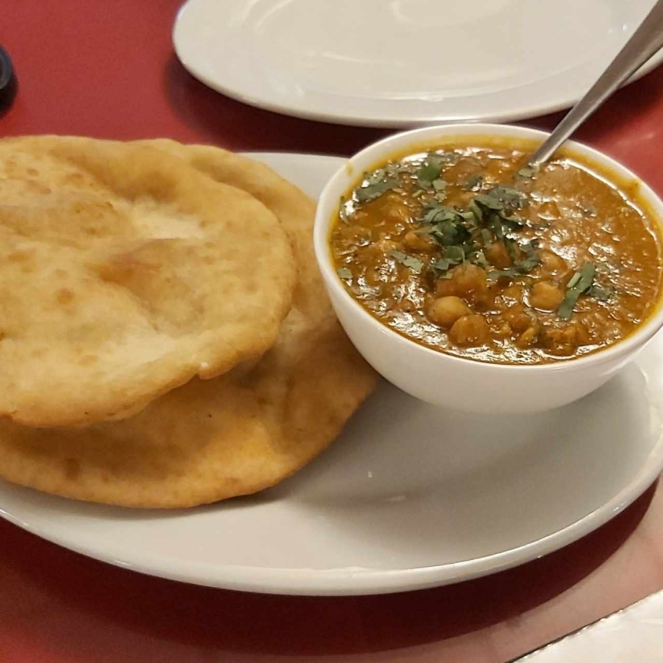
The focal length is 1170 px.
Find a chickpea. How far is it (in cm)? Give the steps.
Pixel: (566, 339)
Endpoints: (546, 345), (587, 332)
Size in the image = √((587 - 546)² + (345 - 332)²) = 43 px
Real size ≈ 1.4 cm
Depth = focal length × real size / size in the image = 1170 × 1.4 / 43 = 38.1 cm
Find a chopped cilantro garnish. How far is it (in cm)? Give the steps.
Pixel: (576, 289)
Endpoints: (560, 317), (592, 262)
Size in the image = √((592 - 560)² + (317 - 262)²) = 64 px
Real size ≈ 2.1 cm
Depth = focal length × real size / size in the image = 1170 × 2.1 / 64 = 38.4 cm
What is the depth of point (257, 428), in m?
0.382
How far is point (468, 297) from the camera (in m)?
0.381
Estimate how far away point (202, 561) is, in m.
0.345
